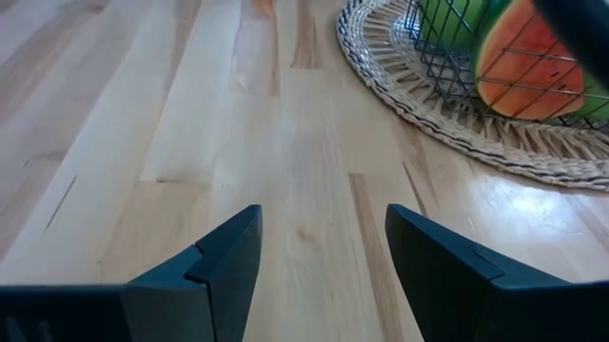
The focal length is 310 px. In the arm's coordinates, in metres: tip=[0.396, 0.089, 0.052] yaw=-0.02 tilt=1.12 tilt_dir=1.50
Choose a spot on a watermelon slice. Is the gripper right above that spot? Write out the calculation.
Watermelon slice: at (533, 70)
Going straight down, the gripper lands at: (306, 294)
Offset right in the picture ≈ 0.166 m
Offset up in the picture ≈ 0.153 m
Picture right, in the arm's axes = (cos(yaw), sin(yaw)) = (cos(-0.02), sin(-0.02)) = (1.000, -0.020)
Picture up, in the arm's axes = (-sin(yaw), cos(yaw)) = (0.020, 1.000)
Move = offset right × picture right + offset up × picture up = 0.166 × (1.000, -0.020) + 0.153 × (0.020, 1.000) = (0.169, 0.150) m
New position = tip + move = (0.396, 0.089) + (0.169, 0.150) = (0.565, 0.239) m
Distance to move = √(0.169² + 0.150²) = 0.226 m
Lined up (within 0.02 m)? 0.226 ≥ 0.02, so no
